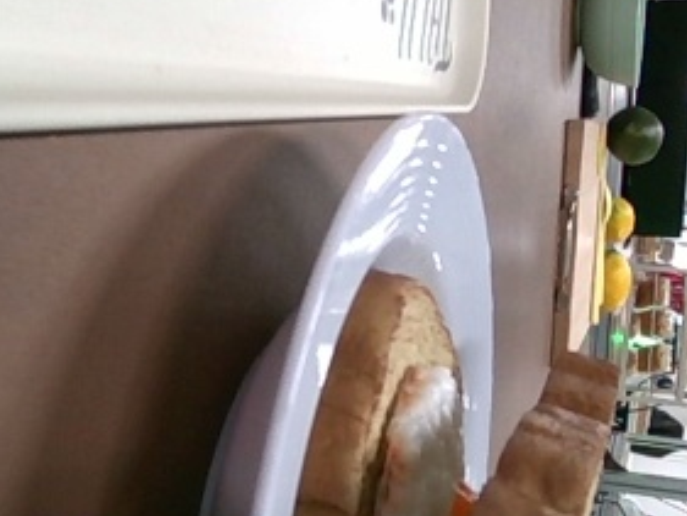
From point column 267, row 172, how far is the spot located at column 416, row 213 (m)? Leave out the unit.
0.045
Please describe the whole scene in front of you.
The view is turned on its side and shows a brown tabletop with a glossy white dish holding a bread-like item with a whitish filling or topping. A cream-coloured tray lies next to the dish, and another brown bread-like piece is close by. Further back are a wooden board, some yellow and green fruit, a pale green container and blurry shelving.
From where the camera is, is point column 135, row 94 the more distant one compared to the spot located at column 416, row 213? True or false?
False.
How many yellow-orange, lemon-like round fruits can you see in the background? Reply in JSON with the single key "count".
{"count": 2}
Distance from camera to point column 182, row 478: does it exceed 0.3 meters? True or false?
False.
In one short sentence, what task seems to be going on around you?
Bread or a similar food item seems to be being handled at a white dish on a table.
